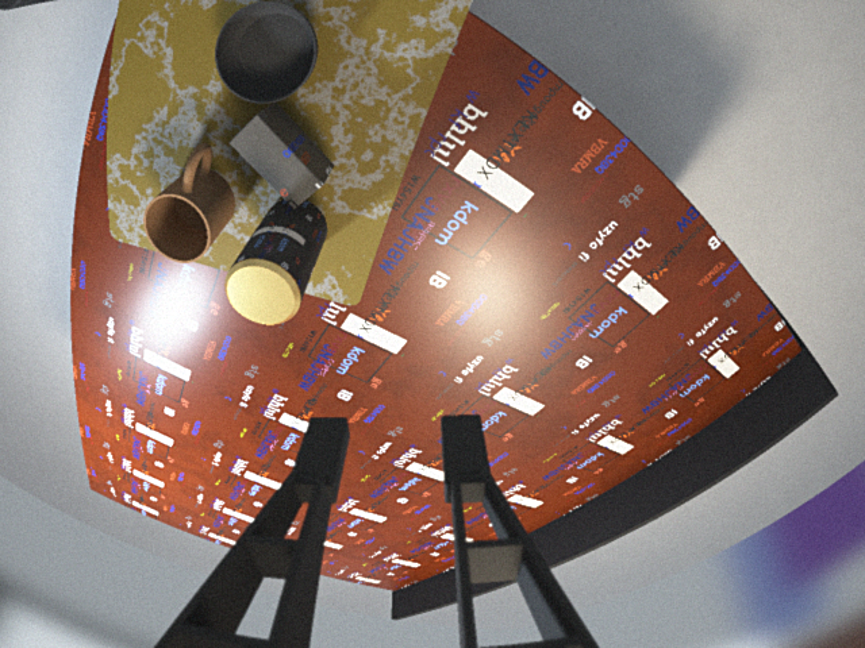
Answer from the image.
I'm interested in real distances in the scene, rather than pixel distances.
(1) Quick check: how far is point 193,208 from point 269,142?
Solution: about 15 centimetres
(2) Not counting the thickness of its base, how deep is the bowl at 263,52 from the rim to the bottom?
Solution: about 3 centimetres
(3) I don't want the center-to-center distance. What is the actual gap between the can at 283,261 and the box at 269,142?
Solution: about 1 centimetre
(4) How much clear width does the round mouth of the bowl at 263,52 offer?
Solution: about 8 centimetres
